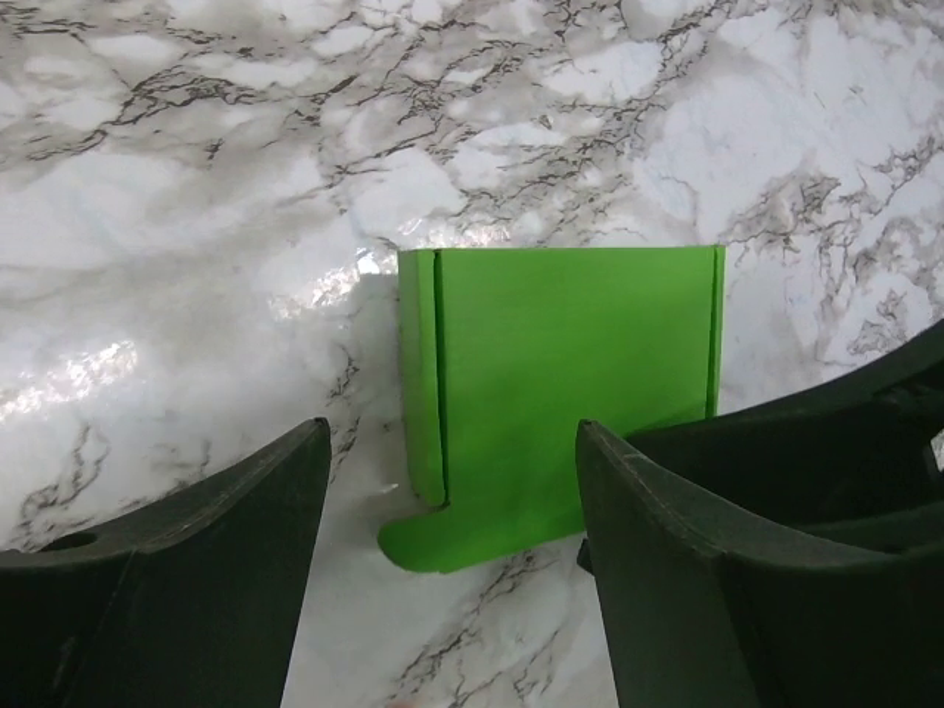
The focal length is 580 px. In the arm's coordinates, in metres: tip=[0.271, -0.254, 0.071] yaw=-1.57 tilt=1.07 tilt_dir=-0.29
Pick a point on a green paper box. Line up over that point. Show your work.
Green paper box: at (525, 342)
Spot straight below the gripper: (380, 433)
Error right in the image ≈ 0.038 m
Error up in the image ≈ 0.029 m
Image right, in the arm's axes = (cos(yaw), sin(yaw)) = (cos(-1.57), sin(-1.57)) = (0.001, -1.000)
Image up, in the arm's axes = (-sin(yaw), cos(yaw)) = (1.000, 0.001)
Move = error right × image right + error up × image up = 0.038 × (0.001, -1.000) + 0.029 × (1.000, 0.001) = (0.029, -0.038) m
Goal = tip + move = (0.271, -0.254) + (0.029, -0.038) = (0.300, -0.292) m
Distance to move = √(0.029² + (-0.038)²) = 0.048 m
Lined up before moving (within 0.02 m)? 0.048 ≥ 0.02, so no
